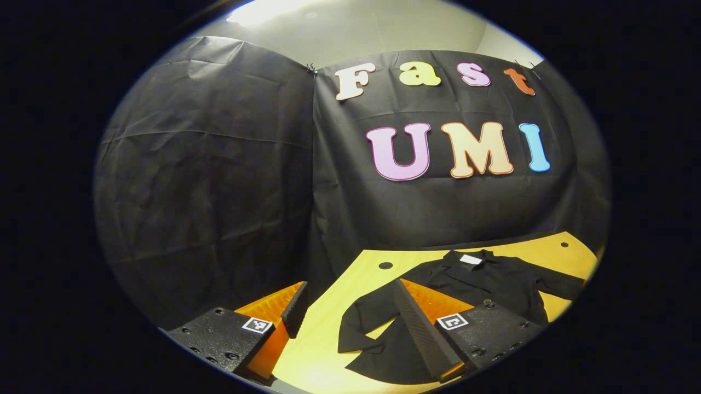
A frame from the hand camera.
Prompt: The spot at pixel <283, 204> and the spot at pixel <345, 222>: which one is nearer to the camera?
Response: spot at pixel <283, 204>

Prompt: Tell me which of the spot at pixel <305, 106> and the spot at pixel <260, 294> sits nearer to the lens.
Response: spot at pixel <260, 294>

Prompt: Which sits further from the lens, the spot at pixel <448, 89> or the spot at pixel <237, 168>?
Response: spot at pixel <448, 89>

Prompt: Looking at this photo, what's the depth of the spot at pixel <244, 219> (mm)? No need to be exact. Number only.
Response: 505

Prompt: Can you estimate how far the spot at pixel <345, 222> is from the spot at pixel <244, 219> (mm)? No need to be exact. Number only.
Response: 527

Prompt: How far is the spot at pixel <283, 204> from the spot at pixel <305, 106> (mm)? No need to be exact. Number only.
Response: 639

